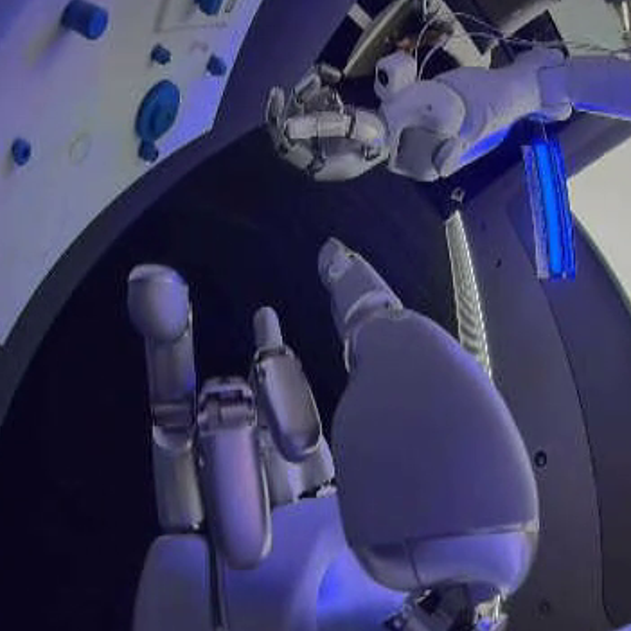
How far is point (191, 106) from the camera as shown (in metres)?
0.28

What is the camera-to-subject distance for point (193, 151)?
1.199 ft

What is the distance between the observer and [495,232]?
2.08 metres

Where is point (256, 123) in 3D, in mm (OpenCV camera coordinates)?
(-154, -388, 538)

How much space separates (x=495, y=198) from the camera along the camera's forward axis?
87.24 inches

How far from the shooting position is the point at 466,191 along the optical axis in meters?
2.56

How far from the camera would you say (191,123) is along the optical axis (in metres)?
0.30

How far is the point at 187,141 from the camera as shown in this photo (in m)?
0.32

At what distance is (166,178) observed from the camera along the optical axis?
338 mm

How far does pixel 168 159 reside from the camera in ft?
1.00

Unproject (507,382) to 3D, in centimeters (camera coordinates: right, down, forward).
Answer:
(143.4, 36.5, 140.8)
